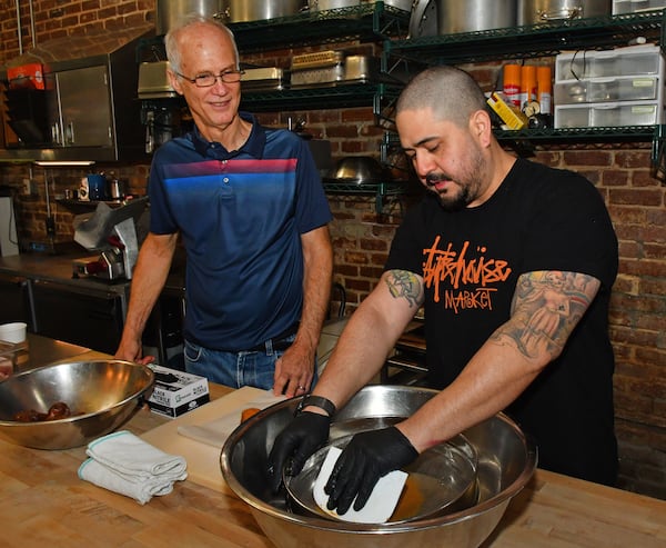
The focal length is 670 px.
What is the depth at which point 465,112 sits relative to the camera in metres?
1.41

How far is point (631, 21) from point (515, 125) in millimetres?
497

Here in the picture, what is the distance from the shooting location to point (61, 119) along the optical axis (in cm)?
414

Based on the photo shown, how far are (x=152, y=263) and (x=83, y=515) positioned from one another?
110cm

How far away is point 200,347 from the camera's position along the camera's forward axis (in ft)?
7.09

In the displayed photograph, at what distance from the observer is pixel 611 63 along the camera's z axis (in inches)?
92.8

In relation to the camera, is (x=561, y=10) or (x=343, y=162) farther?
(x=343, y=162)

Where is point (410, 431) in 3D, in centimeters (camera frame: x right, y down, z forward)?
(13, 26, 110)

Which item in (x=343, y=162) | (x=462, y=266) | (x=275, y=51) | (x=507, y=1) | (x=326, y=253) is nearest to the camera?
(x=462, y=266)

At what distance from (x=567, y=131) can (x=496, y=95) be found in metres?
0.30

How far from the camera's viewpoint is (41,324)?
3934mm

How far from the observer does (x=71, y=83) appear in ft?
13.3

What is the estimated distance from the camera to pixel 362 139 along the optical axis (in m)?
3.34

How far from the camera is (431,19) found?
2713 millimetres

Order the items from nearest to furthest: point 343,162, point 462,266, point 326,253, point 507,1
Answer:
point 462,266
point 326,253
point 507,1
point 343,162

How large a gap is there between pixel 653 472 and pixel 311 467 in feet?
6.95

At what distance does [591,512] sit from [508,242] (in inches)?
22.8

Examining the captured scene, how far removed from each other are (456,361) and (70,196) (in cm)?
373

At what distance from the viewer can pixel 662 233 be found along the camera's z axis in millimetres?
2596

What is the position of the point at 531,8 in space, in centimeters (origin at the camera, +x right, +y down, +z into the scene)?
(71, -95, 241)

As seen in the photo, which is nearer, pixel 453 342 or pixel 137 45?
pixel 453 342

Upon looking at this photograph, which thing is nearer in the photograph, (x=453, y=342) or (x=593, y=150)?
(x=453, y=342)

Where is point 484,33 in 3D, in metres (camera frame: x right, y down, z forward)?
(0.56, -0.89, 2.49)
